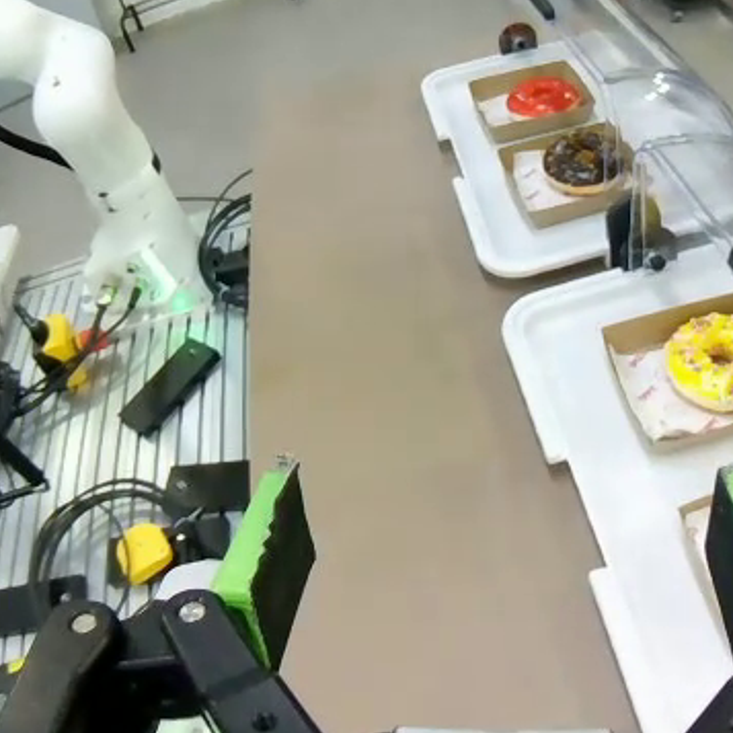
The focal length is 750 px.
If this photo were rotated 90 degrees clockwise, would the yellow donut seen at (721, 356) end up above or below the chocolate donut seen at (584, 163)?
Below
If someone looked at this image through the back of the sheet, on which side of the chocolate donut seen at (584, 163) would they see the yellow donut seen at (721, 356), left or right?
Left
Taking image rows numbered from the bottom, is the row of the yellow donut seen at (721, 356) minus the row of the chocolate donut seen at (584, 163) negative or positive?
Negative
